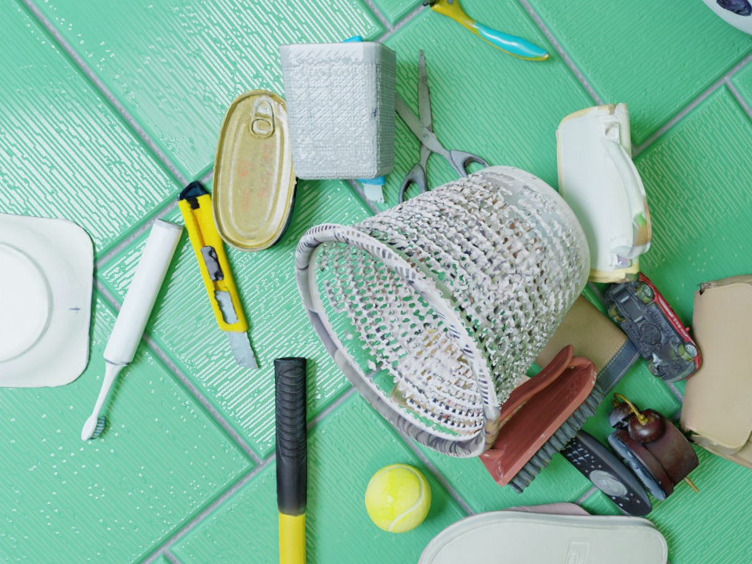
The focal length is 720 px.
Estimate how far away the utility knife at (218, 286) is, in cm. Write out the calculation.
Edges: (190, 182), (242, 366)
Physical span across the view ~ 18.4 cm
Span in pixels = sqrt((242 - 190)**2 + (366 - 182)**2) = 191 px
Depth = focal length * physical span / span in pixels = 720 * 18.4 / 191 = 69.4 cm
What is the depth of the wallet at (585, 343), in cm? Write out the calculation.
Edges: (557, 329), (619, 381)
Physical span across the view ~ 8.4 cm
Span in pixels = sqrt((619 - 557)**2 + (381 - 329)**2) = 81 px
Depth = focal length * physical span / span in pixels = 720 * 8.4 / 81 = 74.7 cm
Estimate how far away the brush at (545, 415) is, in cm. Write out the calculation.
Edges: (587, 358), (486, 468)
Physical span across the view ~ 14.4 cm
Span in pixels = sqrt((587 - 486)**2 + (468 - 358)**2) = 149 px
Depth = focal length * physical span / span in pixels = 720 * 14.4 / 149 = 69.6 cm
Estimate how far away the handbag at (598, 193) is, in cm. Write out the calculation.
Edges: (584, 109), (622, 282)
Physical span across the view ~ 16.3 cm
Span in pixels = sqrt((622 - 584)**2 + (282 - 109)**2) = 177 px
Depth = focal length * physical span / span in pixels = 720 * 16.3 / 177 = 66.3 cm
